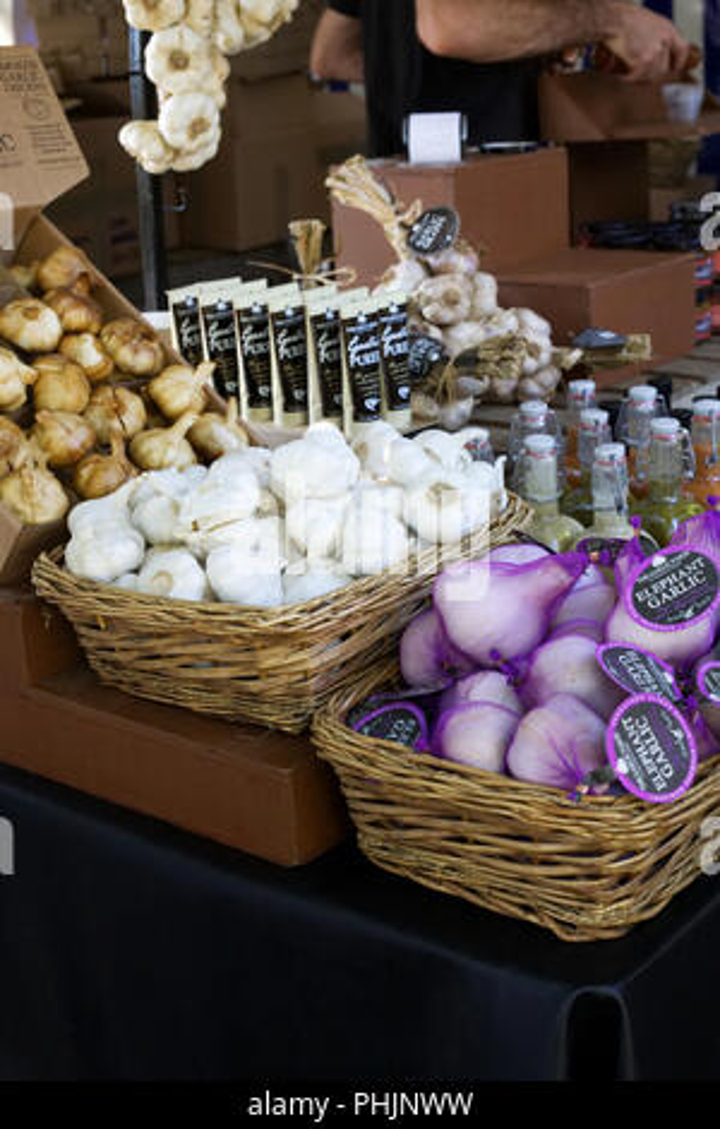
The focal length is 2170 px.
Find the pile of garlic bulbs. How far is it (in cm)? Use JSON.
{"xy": [286, 515], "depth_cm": 191.4}
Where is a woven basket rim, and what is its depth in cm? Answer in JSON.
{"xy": [291, 611], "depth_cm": 178.4}
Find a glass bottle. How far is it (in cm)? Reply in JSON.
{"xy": [668, 481], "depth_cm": 220.4}
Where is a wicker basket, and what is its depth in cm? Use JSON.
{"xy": [250, 640], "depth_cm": 180.1}
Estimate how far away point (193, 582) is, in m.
1.871
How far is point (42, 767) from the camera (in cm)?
200.9
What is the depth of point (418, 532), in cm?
193.2
